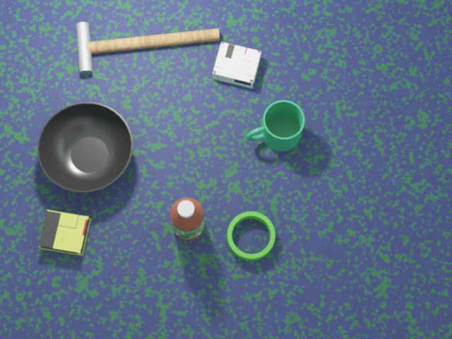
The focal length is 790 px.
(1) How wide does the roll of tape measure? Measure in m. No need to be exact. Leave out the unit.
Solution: 0.1
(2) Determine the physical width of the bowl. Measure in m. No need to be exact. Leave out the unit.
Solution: 0.2
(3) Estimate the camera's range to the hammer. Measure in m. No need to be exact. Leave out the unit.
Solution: 1.7
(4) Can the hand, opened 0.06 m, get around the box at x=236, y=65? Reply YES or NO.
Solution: NO
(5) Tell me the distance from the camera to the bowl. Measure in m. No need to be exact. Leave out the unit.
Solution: 1.6
